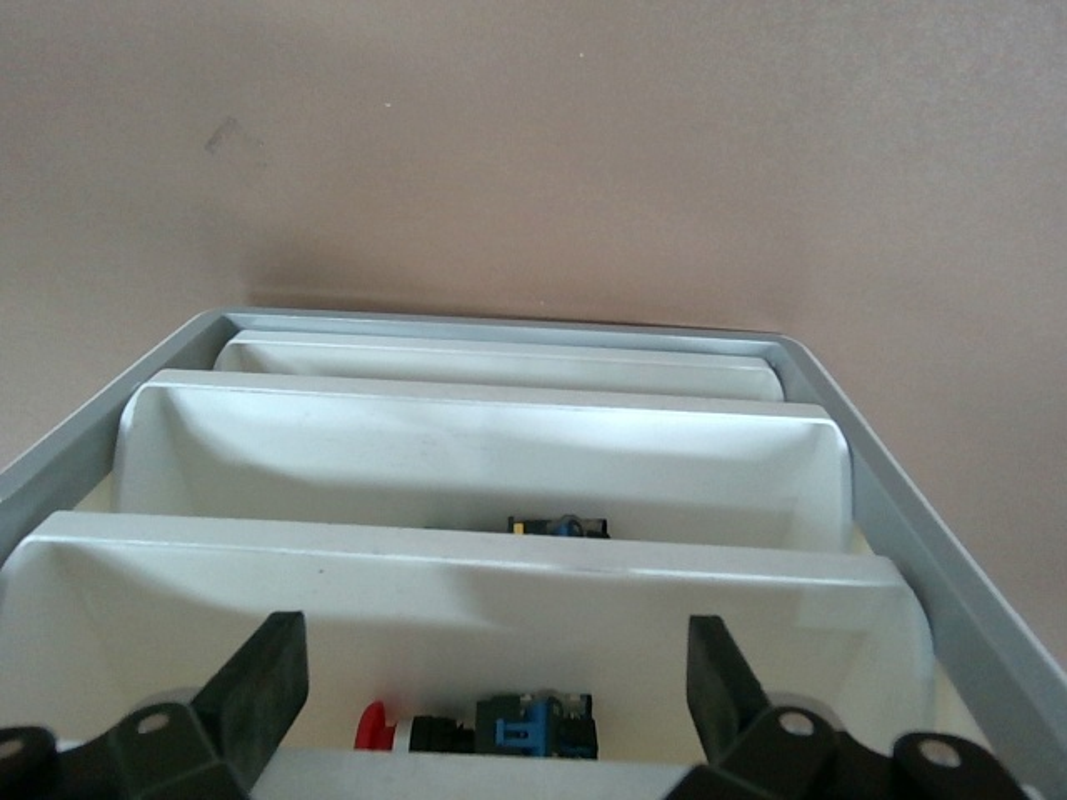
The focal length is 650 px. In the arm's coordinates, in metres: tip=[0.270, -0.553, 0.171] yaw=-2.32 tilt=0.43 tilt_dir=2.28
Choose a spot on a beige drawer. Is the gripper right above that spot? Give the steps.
Beige drawer: pixel (485, 575)
Spot straight below the gripper: (498, 651)
Error right in the image ≈ -0.005 m
Error up in the image ≈ 0.006 m
Image right, in the arm's axes = (cos(yaw), sin(yaw)) = (cos(-2.32), sin(-2.32)) = (-0.681, -0.732)
Image up, in the arm's axes = (-sin(yaw), cos(yaw)) = (0.732, -0.681)
Move = error right * image right + error up * image up = -0.005 * (-0.681, -0.732) + 0.006 * (0.732, -0.681) = (0.008, 0.000) m
New position = tip + move = (0.270, -0.553) + (0.008, 0.000) = (0.278, -0.553) m
Length of the move = sqrt(0.008^2 + 0.000^2) = 0.008 m
Lined up (within 0.02 m)? 0.008 < 0.02, so yes
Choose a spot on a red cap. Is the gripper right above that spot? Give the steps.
Red cap: pixel (372, 729)
Spot straight below the gripper: (498, 651)
Error right in the image ≈ -0.048 m
Error up in the image ≈ -0.062 m
Image right, in the arm's axes = (cos(yaw), sin(yaw)) = (cos(-2.32), sin(-2.32)) = (-0.681, -0.732)
Image up, in the arm's axes = (-sin(yaw), cos(yaw)) = (0.732, -0.681)
Move = error right * image right + error up * image up = -0.048 * (-0.681, -0.732) + (-0.062) * (0.732, -0.681) = (-0.013, 0.077) m
New position = tip + move = (0.270, -0.553) + (-0.013, 0.077) = (0.257, -0.476) m
Length of the move = sqrt((-0.013)^2 + 0.077^2) = 0.078 m
Lined up (within 0.02 m)? 0.078 >= 0.02, so no
